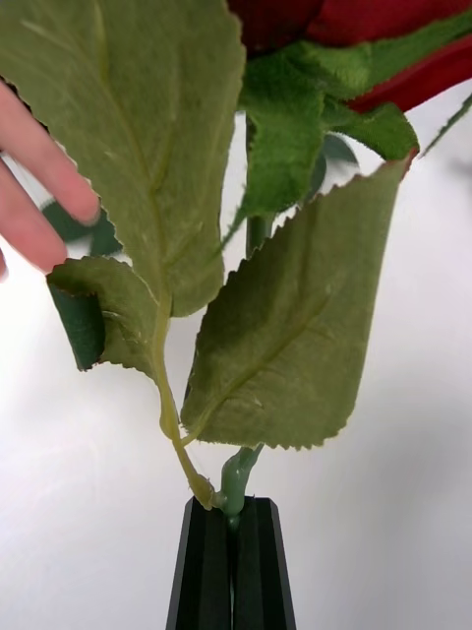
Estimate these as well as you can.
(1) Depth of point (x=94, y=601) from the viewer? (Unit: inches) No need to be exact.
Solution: Around 9 in
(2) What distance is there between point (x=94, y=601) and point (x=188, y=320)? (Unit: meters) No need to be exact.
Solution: Around 0.19 m
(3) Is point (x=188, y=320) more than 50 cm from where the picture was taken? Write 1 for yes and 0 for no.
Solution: 0
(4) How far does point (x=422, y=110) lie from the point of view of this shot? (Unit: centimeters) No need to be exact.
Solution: Around 48 cm
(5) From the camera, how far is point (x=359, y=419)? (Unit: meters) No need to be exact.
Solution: Around 0.30 m
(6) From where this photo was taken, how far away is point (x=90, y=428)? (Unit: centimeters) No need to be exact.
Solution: Around 27 cm
